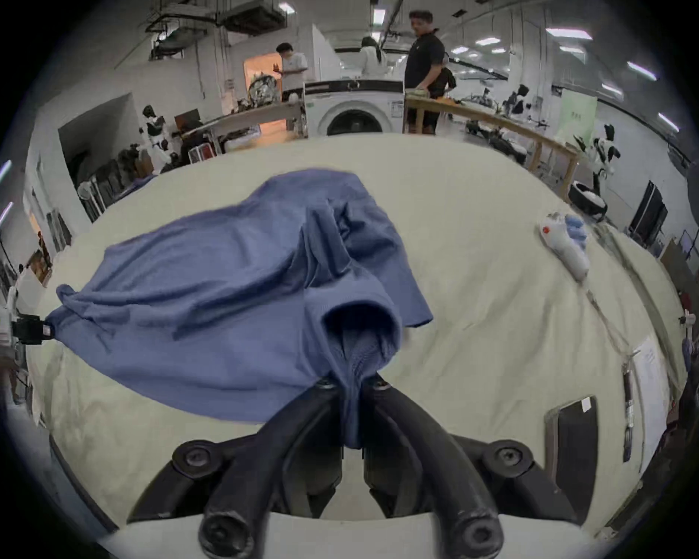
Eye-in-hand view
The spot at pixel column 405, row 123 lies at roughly 41.6 inches from the camera.
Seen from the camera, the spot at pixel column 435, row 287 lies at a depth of 8.3 inches.
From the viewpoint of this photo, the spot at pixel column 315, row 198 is 10.4 inches away.
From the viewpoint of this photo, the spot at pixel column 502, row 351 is 6.1 inches away.
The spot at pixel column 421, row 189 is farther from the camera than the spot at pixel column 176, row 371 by 9.2 inches.
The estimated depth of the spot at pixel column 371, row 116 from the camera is 40.7 inches.
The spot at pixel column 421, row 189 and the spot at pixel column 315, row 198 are 8.3 inches apart.
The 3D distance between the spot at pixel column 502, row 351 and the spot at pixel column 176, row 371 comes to 11.2 inches.
